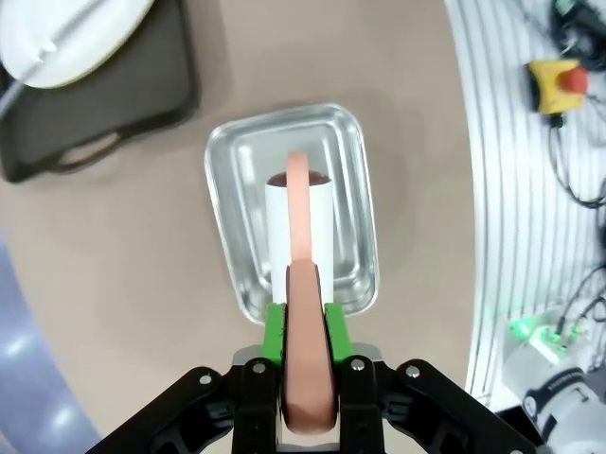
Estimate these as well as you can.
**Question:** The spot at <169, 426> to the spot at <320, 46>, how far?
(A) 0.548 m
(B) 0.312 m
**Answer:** (B) 0.312 m

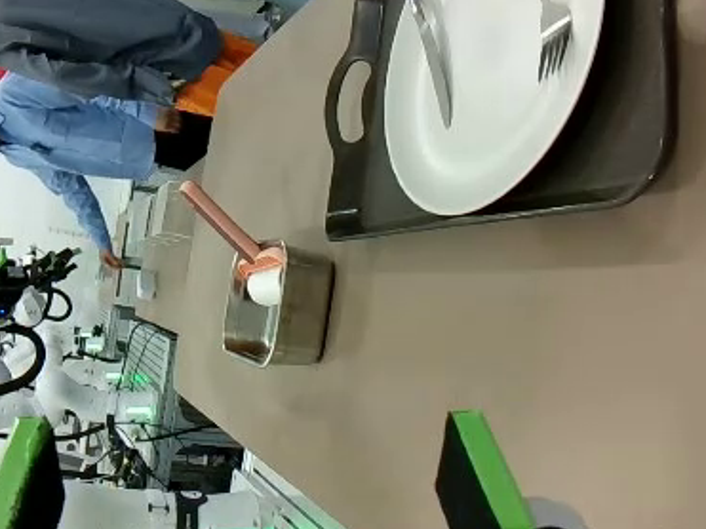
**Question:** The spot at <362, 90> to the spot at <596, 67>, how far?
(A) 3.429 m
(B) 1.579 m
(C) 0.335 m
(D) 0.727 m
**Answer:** (C) 0.335 m

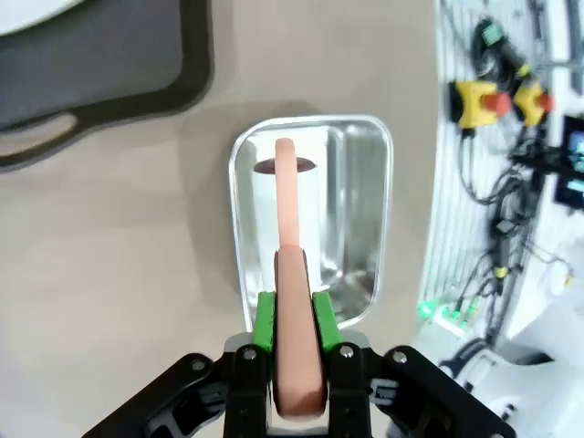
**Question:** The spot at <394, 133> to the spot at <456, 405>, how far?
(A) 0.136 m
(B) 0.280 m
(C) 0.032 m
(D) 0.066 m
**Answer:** (B) 0.280 m

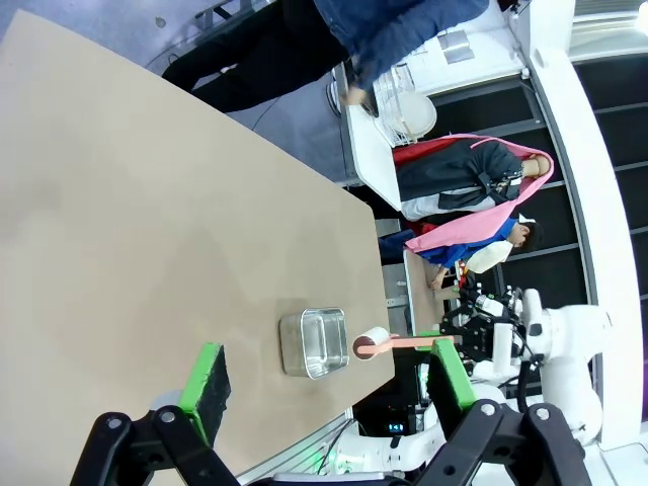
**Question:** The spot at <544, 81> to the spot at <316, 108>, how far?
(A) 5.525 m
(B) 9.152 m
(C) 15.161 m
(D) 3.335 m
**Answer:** (D) 3.335 m

